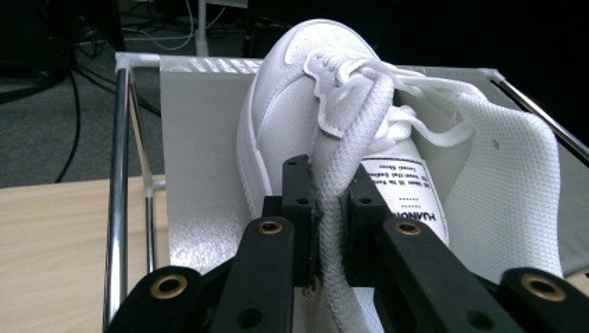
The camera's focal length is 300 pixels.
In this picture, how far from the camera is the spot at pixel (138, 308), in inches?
2 inches.

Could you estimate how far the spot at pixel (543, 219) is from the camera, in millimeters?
83 millimeters.

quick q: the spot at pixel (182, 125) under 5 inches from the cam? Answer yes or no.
No.

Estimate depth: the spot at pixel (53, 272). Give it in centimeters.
31 centimeters.

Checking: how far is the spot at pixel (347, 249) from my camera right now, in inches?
3 inches.

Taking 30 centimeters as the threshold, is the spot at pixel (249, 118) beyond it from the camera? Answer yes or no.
No.

